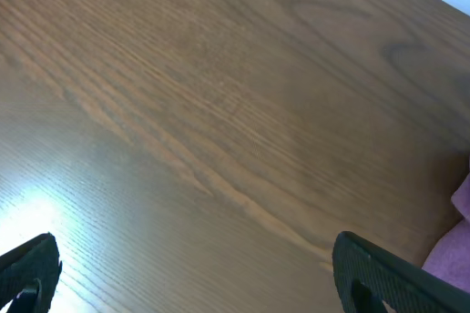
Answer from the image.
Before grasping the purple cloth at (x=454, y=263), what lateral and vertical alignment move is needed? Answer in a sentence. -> That's 11.0 in right and 6.7 in down.
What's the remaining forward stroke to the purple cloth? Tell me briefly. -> Approx. 6.4 in.
